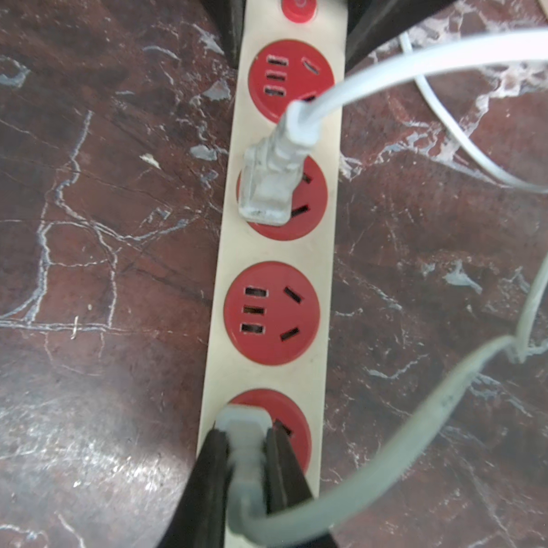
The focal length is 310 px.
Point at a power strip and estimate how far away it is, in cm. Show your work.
Location: (235, 375)
Endpoints: (220, 240), (333, 247)
Size in pixels = sqrt((333 - 220)^2 + (247 - 240)^2) = 113 px
True size ≈ 4.5 cm
Depth = focal length * true size / size in pixels = 310 * 4.5 / 113 = 12.3 cm
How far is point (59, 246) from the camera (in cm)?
13.7
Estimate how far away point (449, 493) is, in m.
0.164
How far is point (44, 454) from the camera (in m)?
0.130
